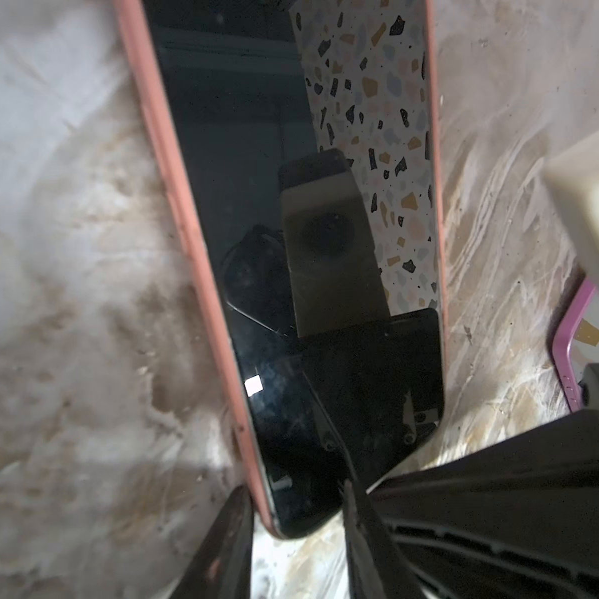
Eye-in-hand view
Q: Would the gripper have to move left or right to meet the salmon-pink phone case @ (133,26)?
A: Left
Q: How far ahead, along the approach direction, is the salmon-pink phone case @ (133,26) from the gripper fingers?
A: 0.5 in
